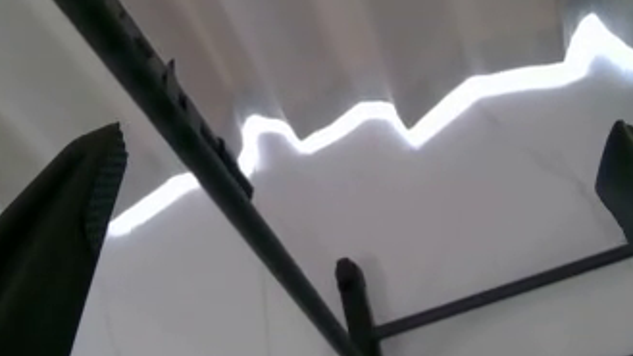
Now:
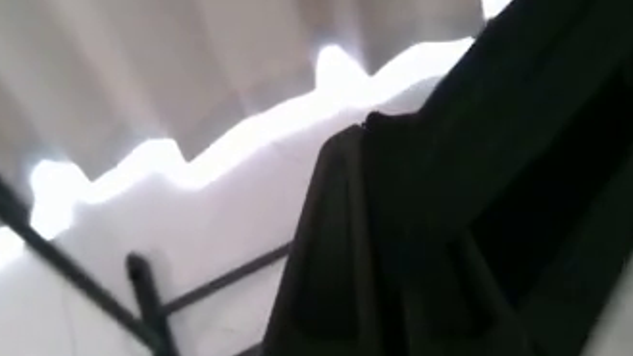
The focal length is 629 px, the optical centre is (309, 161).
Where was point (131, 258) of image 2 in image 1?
[343, 265]
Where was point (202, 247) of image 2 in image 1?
[426, 260]
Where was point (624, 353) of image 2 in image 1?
out of view
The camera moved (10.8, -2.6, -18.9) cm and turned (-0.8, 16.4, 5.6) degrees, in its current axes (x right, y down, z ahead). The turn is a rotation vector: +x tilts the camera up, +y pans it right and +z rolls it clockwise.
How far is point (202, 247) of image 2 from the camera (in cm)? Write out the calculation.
In image 1: (426, 260)
Lens distortion: small
With the camera's turn undone = (426, 260) rotated by (0.8, -16.4, -5.6) degrees = (253, 247)
Parallax in x = 253 − 202 = 51 px
Pixels from centre = 253 − 309 = -56 px
Depth = (focal length × move right − pixels from centre × move ahead) ÷ parallax = (629 × 10.8 − (-56) × (-18.9)) ÷ 51 = (6793.2 − 1058.4) ÷ 51 = 5734.8 ÷ 51 = 112.4 cm
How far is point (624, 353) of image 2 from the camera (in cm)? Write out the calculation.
In image 1: out of view, so can't triangulate
Depth ≈ 93.2 cm
